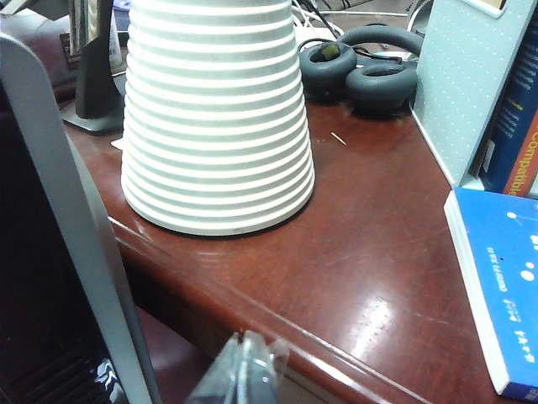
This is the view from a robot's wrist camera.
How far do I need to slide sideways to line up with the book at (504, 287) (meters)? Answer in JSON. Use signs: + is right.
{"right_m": 0.151}

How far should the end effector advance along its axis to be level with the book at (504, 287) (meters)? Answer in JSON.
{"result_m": 0.121}

